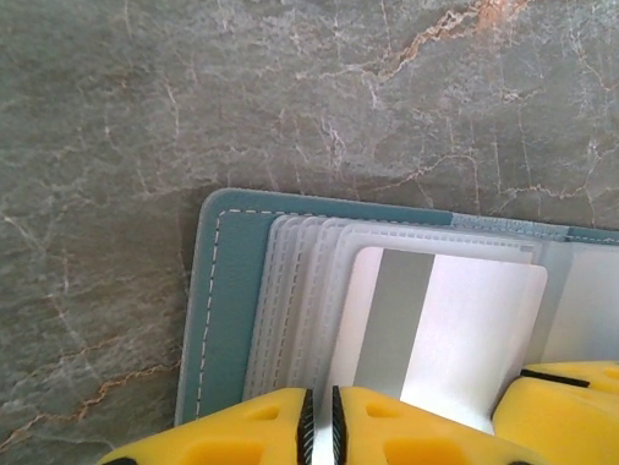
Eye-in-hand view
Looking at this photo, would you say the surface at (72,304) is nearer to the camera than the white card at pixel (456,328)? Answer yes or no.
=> Yes
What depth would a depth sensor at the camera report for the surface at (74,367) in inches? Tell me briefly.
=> 3.3 inches.
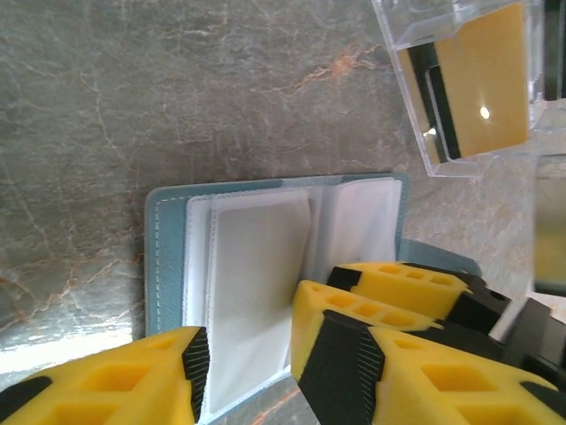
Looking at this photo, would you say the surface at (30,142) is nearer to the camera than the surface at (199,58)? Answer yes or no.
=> Yes
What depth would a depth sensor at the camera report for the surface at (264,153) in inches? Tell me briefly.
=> 5.5 inches.
